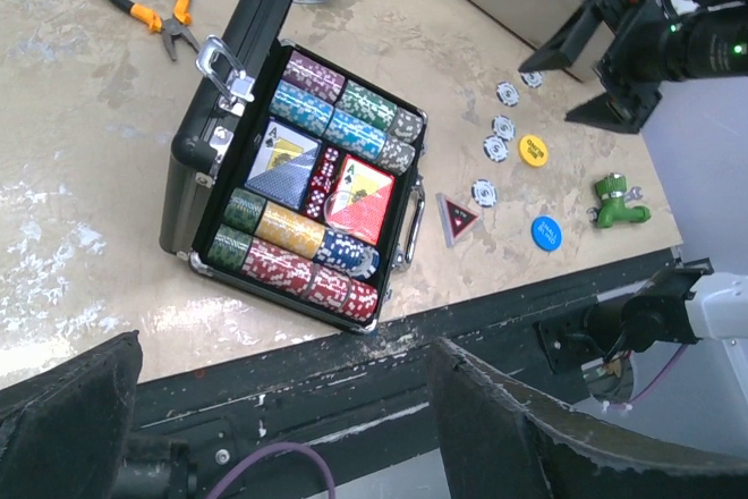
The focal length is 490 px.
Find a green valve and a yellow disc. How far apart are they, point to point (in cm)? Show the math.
Green valve: pixel (611, 186), depth ≈ 71.9 cm
Yellow disc: pixel (534, 152), depth ≈ 71.3 cm
Difference in the image plane ≈ 12.9 cm
Depth difference = 71.9 - 71.3 = 0.6 cm
Total distance = sqrt(difference in the image plane^2 + depth difference^2) = sqrt(12.9^2 + 0.6^2) = 12.9 cm
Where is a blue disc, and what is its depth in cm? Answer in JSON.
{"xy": [547, 234], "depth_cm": 68.1}
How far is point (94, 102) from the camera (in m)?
0.507
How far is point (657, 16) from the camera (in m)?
0.457
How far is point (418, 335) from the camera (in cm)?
57.7
